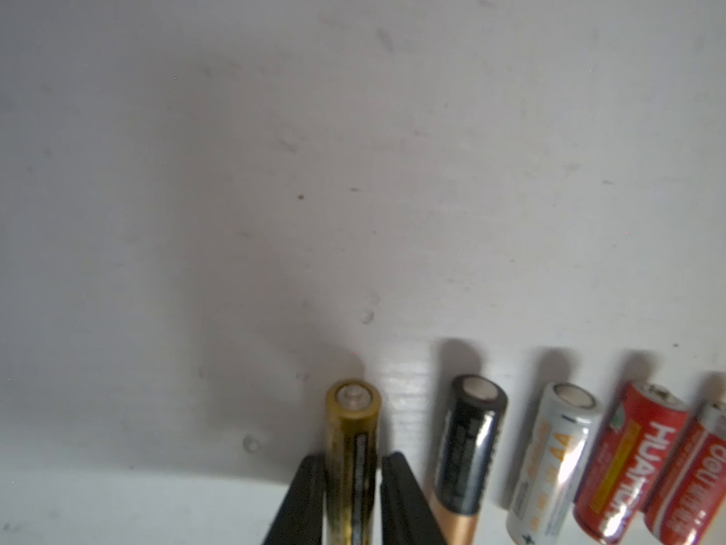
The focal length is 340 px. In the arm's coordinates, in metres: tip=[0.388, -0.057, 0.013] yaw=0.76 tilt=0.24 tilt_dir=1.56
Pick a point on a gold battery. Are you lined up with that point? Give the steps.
Gold battery: pixel (352, 449)
Where the gripper would land: (356, 466)
Error right in the image ≈ -0.003 m
Error up in the image ≈ 0.016 m
Image right, in the arm's axes = (cos(yaw), sin(yaw)) = (cos(0.76), sin(0.76)) = (0.725, 0.689)
Image up, in the arm's axes = (-sin(yaw), cos(yaw)) = (-0.689, 0.725)
Move = error right × image right + error up × image up = -0.003 × (0.725, 0.689) + 0.016 × (-0.689, 0.725) = (-0.013, 0.010) m
Goal = tip + move = (0.388, -0.057) + (-0.013, 0.010) = (0.375, -0.047) m
Distance to move = √((-0.013)² + 0.010²) = 0.016 m
Lined up (within 0.02 m)? 0.016 < 0.02, so yes
